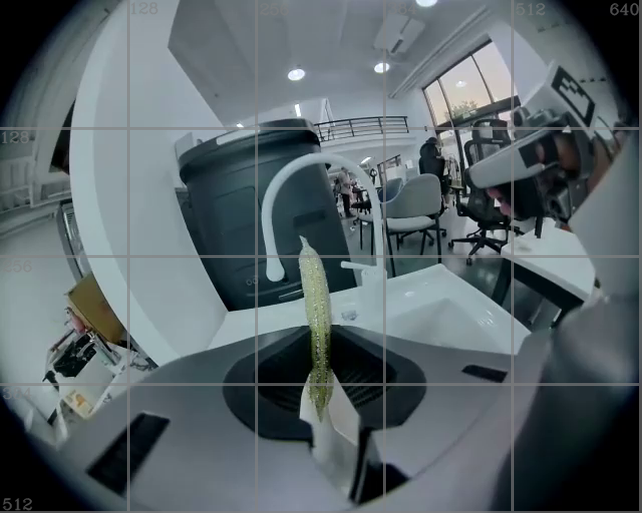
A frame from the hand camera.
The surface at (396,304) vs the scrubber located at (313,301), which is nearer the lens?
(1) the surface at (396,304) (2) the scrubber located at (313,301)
(2) the scrubber located at (313,301)
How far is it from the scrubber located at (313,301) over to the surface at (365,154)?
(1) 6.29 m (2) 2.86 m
(1) 6.29 m
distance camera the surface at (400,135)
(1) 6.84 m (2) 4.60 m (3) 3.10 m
(2) 4.60 m
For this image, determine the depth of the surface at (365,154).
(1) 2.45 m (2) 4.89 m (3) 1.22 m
(2) 4.89 m
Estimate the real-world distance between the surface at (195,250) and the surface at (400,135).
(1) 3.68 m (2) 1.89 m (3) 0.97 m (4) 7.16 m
(4) 7.16 m
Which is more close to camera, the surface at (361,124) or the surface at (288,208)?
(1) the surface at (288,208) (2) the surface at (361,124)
(1) the surface at (288,208)
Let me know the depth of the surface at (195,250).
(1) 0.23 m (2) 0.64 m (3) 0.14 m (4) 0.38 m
(4) 0.38 m
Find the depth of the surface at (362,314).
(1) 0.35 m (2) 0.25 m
(1) 0.35 m
